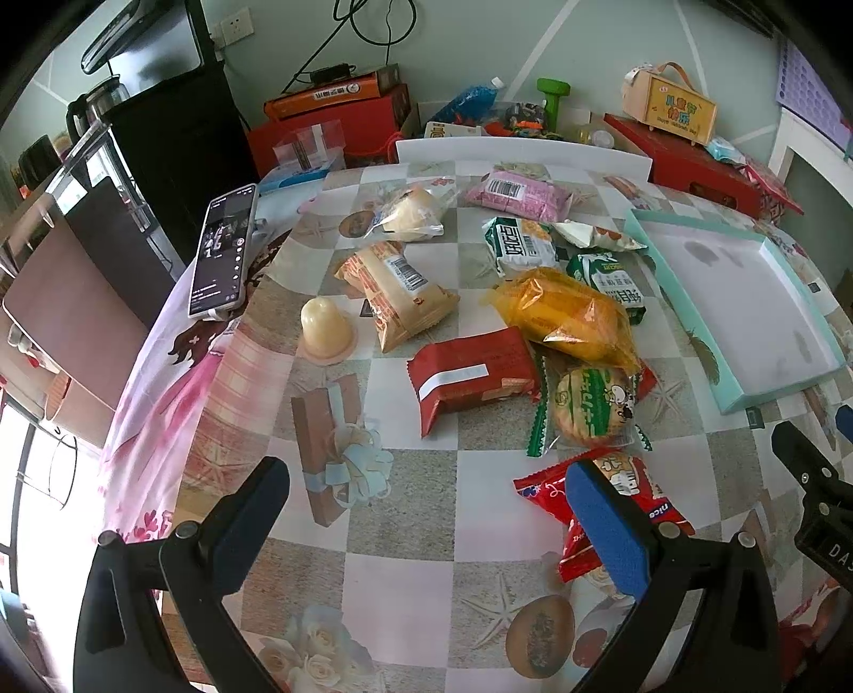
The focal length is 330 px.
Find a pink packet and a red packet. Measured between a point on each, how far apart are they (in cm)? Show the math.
Pink packet: at (515, 195), depth ≈ 29.4 cm
Red packet: at (472, 371), depth ≈ 19.3 cm
Offset in the image plane ≈ 18.9 cm
Depth offset = 29.4 − 19.3 = 10.1 cm
Straight-line distance = √(offset in the image plane² + depth offset²) = √(18.9² + 10.1²) = 21.4 cm
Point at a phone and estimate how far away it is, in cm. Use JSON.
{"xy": [222, 251], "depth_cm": 29.0}
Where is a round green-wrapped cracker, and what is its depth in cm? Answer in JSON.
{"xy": [592, 405], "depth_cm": 17.6}
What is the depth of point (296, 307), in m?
0.264
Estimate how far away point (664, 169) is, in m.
0.387
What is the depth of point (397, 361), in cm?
23.2
